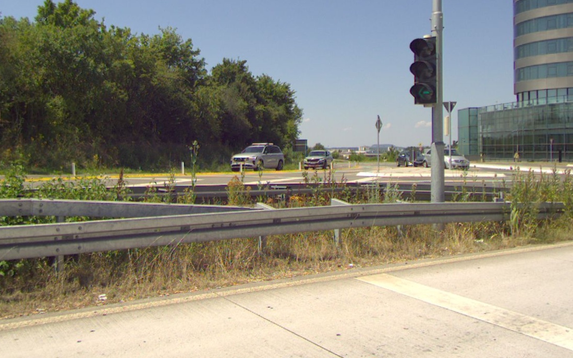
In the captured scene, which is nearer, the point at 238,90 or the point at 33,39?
the point at 33,39

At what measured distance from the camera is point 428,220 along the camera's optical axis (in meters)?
9.43

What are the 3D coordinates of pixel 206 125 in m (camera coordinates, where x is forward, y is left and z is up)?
(42.53, 6.78, 4.34)

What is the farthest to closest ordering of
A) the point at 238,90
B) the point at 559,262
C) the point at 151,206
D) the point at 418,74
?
the point at 238,90 > the point at 418,74 > the point at 559,262 > the point at 151,206

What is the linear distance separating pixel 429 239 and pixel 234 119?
129 ft

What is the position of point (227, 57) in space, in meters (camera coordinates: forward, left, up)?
(53.92, 6.40, 12.45)

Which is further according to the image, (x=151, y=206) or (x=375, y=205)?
(x=375, y=205)

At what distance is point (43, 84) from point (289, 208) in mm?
27704

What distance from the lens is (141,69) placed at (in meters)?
33.8

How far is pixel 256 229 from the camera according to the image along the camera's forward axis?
636cm

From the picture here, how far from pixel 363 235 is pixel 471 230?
3.04m

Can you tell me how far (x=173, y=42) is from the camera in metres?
37.0

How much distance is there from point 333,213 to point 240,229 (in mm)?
1570

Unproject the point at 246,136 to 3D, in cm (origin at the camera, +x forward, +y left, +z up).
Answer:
(5440, 432, 430)

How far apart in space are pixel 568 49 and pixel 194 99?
67678 mm

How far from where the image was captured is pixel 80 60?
87.7 ft

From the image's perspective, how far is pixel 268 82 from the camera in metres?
62.9

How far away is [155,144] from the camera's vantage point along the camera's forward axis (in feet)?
116

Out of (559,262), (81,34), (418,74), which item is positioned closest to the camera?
(559,262)

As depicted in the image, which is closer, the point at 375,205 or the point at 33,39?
the point at 375,205

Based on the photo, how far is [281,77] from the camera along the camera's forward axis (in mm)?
65292

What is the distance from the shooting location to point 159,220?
5.54 metres

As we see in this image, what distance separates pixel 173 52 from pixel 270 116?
962 inches
